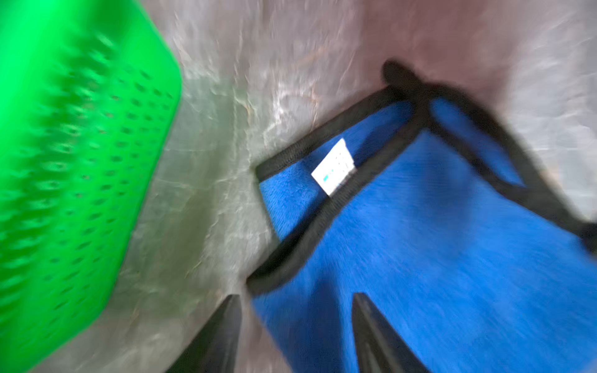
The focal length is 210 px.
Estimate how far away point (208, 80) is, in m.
0.154
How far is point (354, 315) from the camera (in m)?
0.092
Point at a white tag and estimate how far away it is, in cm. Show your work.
Pixel: (334, 166)
Endpoints: (318, 184), (349, 152)
Size in pixels = sqrt((349 - 318)**2 + (184 - 152)**2) = 45 px
Physical size ~ 2.6 cm
Distance from the camera = focal length * physical size / size in pixels = 210 * 2.6 / 45 = 12.1 cm
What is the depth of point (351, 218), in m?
0.119
